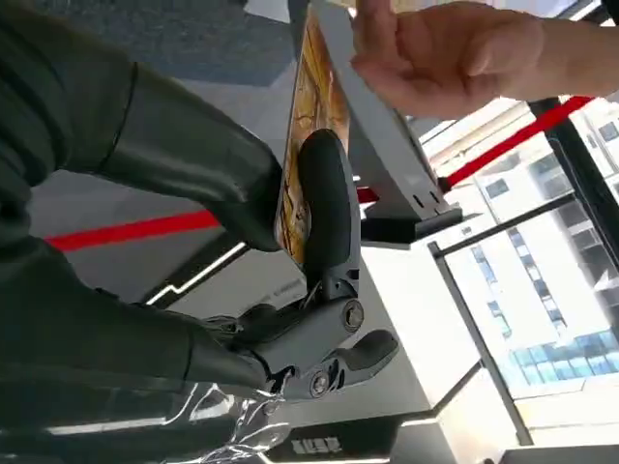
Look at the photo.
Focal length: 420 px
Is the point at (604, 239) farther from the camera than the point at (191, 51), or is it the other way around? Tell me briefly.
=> The point at (604, 239) is farther.
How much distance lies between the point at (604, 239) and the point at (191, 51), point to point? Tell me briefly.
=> Roughly 3.03 metres in a straight line.
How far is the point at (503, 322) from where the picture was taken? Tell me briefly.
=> Around 3.77 metres.
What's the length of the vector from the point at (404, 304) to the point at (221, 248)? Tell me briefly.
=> Estimated: 2.11 metres.
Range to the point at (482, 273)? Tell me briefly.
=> The camera is 3.86 metres from the point at (482, 273).
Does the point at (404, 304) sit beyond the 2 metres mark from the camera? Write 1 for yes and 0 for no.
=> 1
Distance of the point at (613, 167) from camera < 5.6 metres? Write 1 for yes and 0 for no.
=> 1
